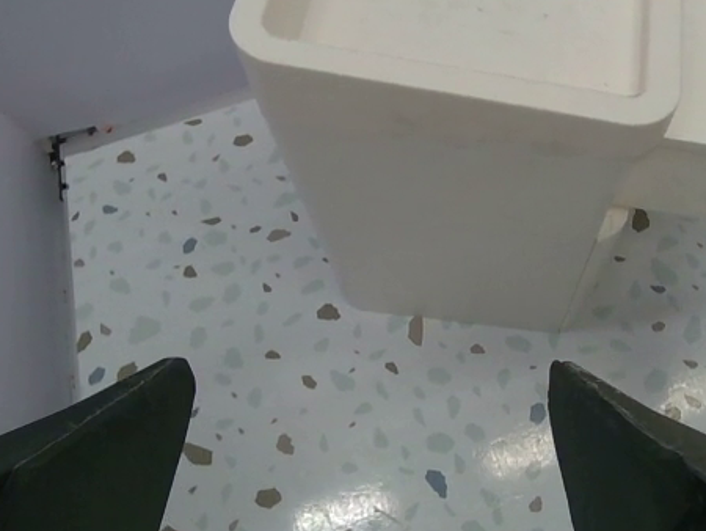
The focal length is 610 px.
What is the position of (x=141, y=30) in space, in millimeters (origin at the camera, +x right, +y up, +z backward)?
(-191, 213, -571)

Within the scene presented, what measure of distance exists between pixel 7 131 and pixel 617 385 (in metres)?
0.60

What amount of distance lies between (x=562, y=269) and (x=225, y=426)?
27.9 centimetres

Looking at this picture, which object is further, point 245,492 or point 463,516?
point 245,492

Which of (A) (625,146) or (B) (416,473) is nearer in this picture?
(A) (625,146)

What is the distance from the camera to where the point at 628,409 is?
0.340 feet

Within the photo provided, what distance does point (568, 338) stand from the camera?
461 millimetres

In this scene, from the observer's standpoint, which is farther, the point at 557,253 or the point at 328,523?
the point at 328,523

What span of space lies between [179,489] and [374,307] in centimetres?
19.9

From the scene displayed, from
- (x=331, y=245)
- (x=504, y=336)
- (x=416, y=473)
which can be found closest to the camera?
(x=331, y=245)

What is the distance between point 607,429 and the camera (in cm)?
10.4

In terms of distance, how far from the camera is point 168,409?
0.444ft

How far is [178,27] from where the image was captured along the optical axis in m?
0.57

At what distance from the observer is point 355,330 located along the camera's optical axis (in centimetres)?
49.4

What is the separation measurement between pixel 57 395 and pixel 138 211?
17.4cm

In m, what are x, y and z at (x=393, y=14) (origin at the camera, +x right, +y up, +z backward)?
(0.020, 0.125, -0.304)

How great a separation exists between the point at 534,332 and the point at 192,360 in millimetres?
275

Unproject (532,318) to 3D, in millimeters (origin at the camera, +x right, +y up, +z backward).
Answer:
(134, -39, -447)

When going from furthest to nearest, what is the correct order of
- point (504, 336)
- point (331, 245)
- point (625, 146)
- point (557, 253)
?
point (504, 336), point (331, 245), point (557, 253), point (625, 146)

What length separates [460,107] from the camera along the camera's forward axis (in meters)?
0.26

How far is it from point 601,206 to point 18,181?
0.54 metres

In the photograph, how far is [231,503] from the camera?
45.1cm

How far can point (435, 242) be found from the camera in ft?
1.22
